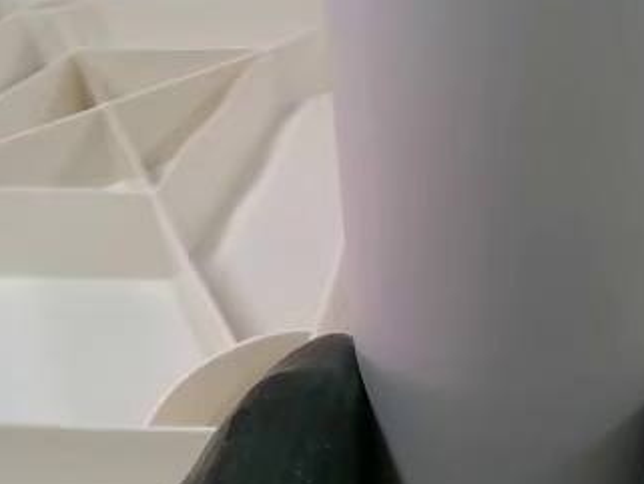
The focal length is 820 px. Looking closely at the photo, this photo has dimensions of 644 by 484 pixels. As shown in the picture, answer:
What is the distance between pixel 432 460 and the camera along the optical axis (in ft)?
0.25

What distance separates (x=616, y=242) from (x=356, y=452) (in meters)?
0.03

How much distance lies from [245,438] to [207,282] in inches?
7.50

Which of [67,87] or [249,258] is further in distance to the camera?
[67,87]

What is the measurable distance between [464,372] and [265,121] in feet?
0.99

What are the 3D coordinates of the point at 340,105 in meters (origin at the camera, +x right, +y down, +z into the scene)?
(0.002, -0.012, 0.076)

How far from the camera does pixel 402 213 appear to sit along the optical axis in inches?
2.78

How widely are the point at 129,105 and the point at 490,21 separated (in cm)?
32.4

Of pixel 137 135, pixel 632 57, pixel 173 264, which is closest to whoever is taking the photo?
pixel 632 57

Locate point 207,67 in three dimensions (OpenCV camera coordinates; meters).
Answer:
(-0.055, -0.087, 0.424)

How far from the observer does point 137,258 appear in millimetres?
268

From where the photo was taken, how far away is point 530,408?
0.07 meters

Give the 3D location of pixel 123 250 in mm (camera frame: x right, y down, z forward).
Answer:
(-62, 3, 269)

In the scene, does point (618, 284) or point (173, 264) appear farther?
point (173, 264)

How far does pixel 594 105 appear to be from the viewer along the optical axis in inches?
2.47

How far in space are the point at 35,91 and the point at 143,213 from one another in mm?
182

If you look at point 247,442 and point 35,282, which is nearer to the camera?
point 247,442

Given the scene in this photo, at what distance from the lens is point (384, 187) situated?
0.235 feet

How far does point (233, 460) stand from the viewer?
6.8cm

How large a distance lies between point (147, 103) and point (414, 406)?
316mm

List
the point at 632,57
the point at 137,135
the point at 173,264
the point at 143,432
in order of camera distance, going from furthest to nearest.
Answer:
the point at 137,135
the point at 173,264
the point at 143,432
the point at 632,57

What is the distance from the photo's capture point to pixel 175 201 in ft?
0.96

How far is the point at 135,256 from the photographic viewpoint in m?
0.27
